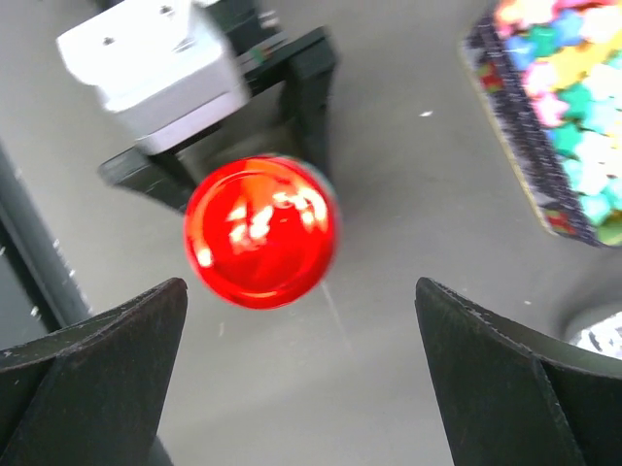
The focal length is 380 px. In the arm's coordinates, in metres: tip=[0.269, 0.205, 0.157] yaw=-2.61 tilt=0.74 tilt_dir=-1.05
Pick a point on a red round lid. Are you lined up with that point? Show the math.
Red round lid: at (259, 222)
Where the gripper would land if lowered vertically: (301, 282)
Gap right in the picture ≈ -0.017 m
Gap up in the picture ≈ 0.024 m
Picture right, in the arm's axes = (cos(yaw), sin(yaw)) = (cos(-2.61), sin(-2.61)) = (-0.862, -0.507)
Picture up, in the arm's axes = (-sin(yaw), cos(yaw)) = (0.507, -0.862)
Move = gap right · picture right + gap up · picture up = -0.017 · (-0.862, -0.507) + 0.024 · (0.507, -0.862) = (0.027, -0.012) m
Goal = tip + move = (0.269, 0.205) + (0.027, -0.012) = (0.296, 0.193) m
Length of the move = √(0.027² + (-0.012)²) = 0.030 m
Lined up (within 0.02 m)? 0.030 ≥ 0.02, so no
